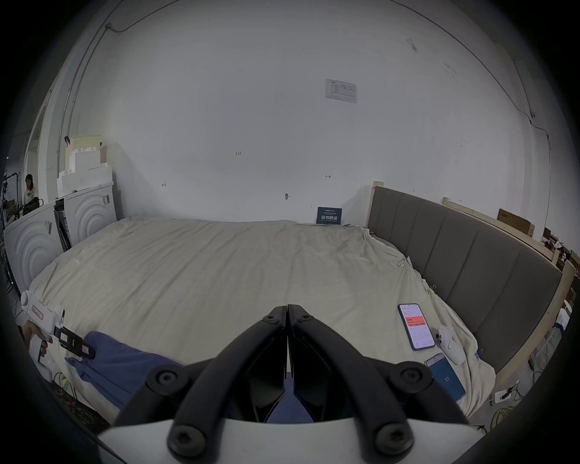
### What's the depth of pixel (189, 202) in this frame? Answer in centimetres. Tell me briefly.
The camera is separated from pixel (189, 202) by 113.9 centimetres.

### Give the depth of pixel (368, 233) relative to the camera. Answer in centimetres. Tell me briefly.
Measured from the camera, pixel (368, 233) is 92.2 centimetres away.

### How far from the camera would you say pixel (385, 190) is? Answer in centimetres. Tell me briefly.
The camera sees pixel (385, 190) at a depth of 89.6 centimetres.

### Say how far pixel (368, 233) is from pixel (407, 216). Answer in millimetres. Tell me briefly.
distance from pixel (368, 233) to pixel (407, 216) is roughly 278 millimetres

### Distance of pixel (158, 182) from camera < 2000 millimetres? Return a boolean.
true

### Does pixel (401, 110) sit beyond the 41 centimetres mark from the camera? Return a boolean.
true

